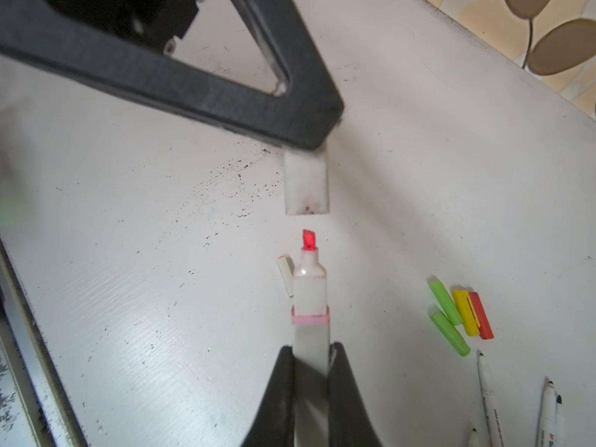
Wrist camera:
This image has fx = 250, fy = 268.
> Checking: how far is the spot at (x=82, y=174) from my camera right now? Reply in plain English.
From where the picture was taken, the spot at (x=82, y=174) is about 28.6 centimetres away.
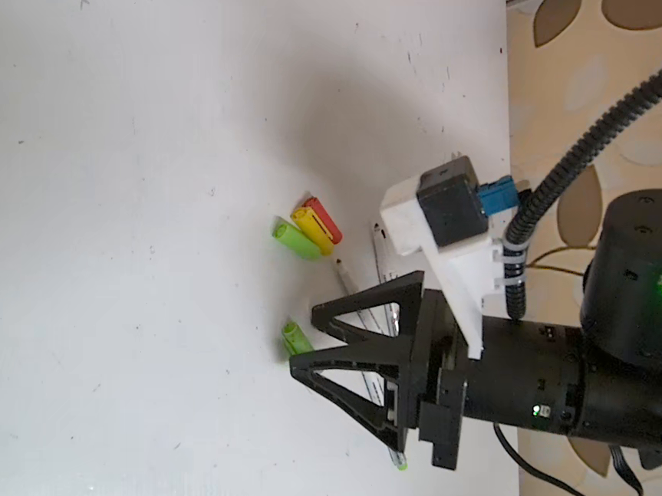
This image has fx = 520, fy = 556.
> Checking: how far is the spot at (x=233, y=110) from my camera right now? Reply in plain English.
From where the picture was taken, the spot at (x=233, y=110) is about 31.0 centimetres away.
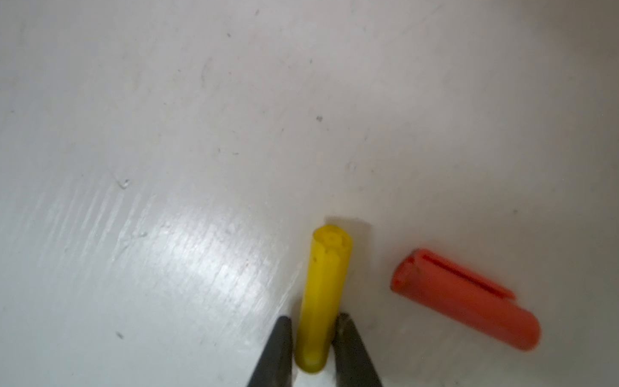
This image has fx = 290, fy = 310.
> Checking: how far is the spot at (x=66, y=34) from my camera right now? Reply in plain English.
From where the picture was taken, the spot at (x=66, y=34) is about 9.0 centimetres away.
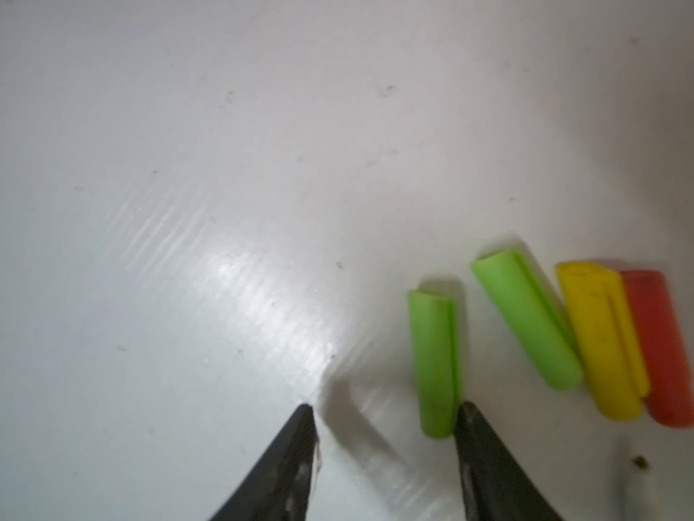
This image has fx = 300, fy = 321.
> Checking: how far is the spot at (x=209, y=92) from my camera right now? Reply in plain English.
From where the picture was taken, the spot at (x=209, y=92) is about 10.3 centimetres away.
